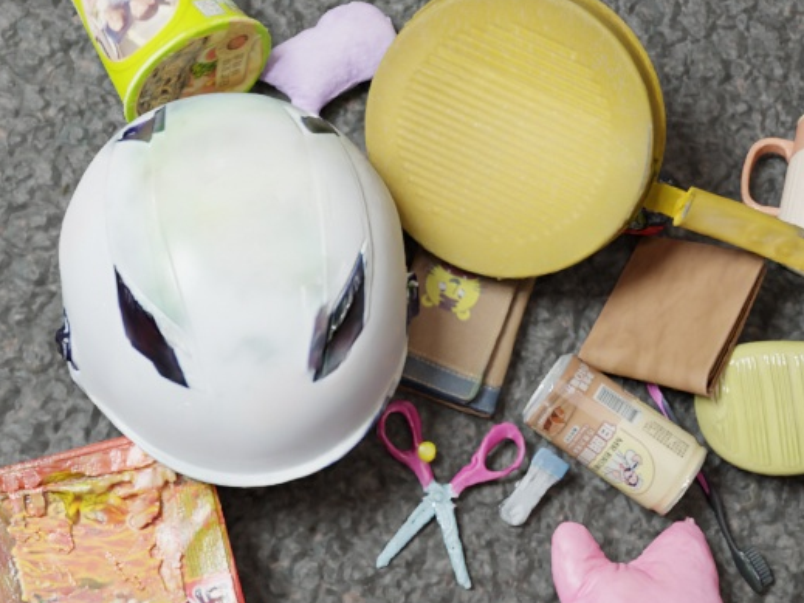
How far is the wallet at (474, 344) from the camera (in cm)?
97.7
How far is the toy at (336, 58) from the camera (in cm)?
101.3
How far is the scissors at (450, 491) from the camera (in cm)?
94.7
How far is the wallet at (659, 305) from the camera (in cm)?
98.4
